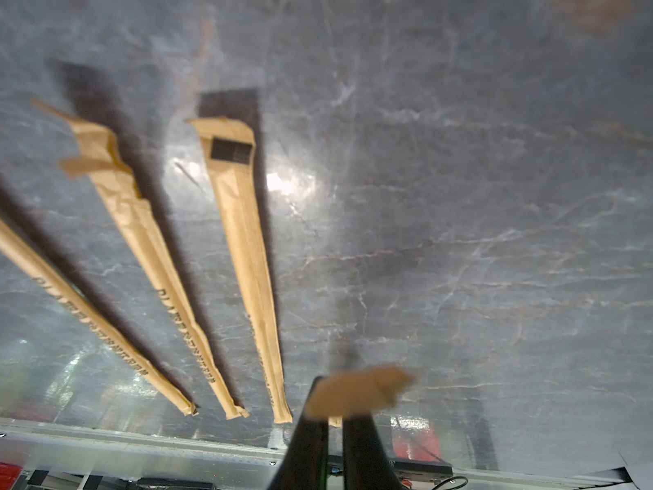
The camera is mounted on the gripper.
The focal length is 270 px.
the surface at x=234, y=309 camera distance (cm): 12.3
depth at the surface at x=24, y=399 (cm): 25.1
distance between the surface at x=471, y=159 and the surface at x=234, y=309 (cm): 10.6
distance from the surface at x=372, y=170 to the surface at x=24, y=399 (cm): 36.2
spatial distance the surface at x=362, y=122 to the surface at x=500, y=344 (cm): 11.9
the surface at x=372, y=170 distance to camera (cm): 7.1
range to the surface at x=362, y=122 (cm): 6.3
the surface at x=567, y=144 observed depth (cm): 6.3
